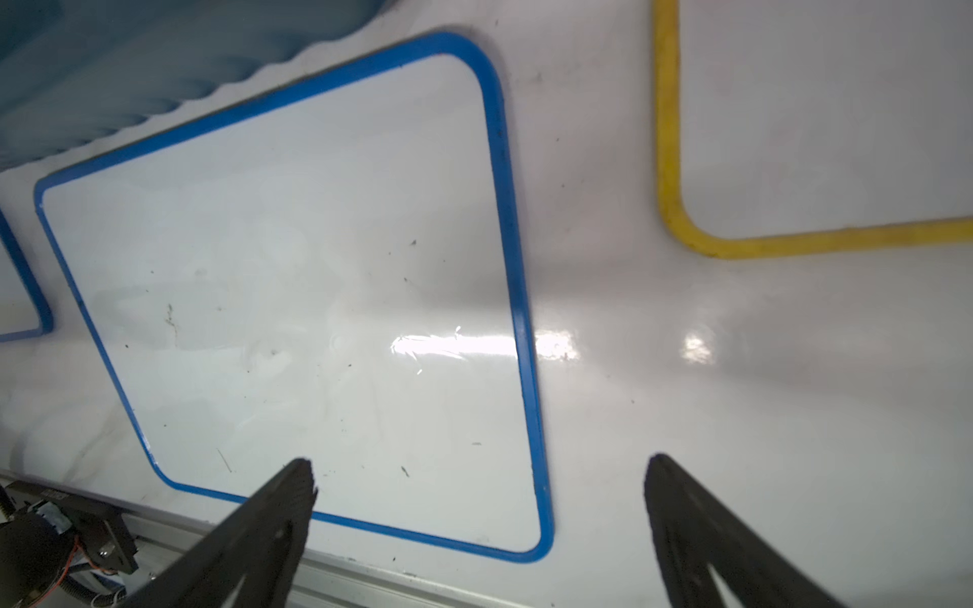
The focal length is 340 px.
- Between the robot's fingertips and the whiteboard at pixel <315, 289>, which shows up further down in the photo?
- The robot's fingertips
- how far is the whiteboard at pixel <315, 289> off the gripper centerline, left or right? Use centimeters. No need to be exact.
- Left 8cm
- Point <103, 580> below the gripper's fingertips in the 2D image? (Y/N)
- Y
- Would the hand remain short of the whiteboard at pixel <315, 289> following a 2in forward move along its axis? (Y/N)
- Y
